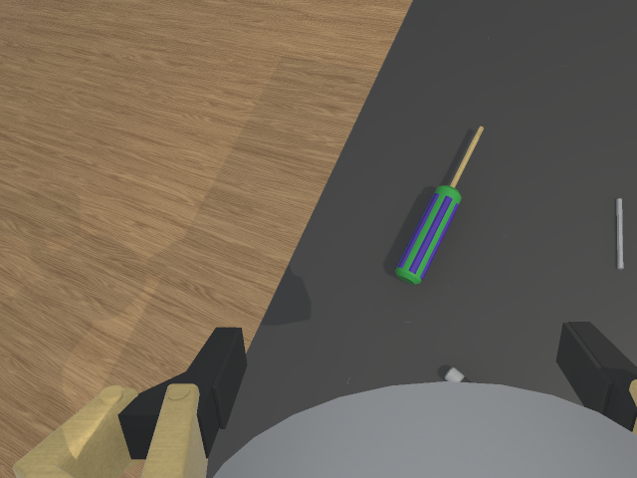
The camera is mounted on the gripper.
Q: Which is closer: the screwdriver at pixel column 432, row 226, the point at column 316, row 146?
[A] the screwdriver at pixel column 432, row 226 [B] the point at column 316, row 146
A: A
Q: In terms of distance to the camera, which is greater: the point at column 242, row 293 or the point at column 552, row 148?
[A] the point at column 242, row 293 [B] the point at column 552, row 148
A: A
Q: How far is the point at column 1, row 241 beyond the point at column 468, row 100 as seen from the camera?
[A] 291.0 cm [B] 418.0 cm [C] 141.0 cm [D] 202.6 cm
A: C
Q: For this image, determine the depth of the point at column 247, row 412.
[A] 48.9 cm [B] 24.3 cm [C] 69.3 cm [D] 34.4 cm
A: D
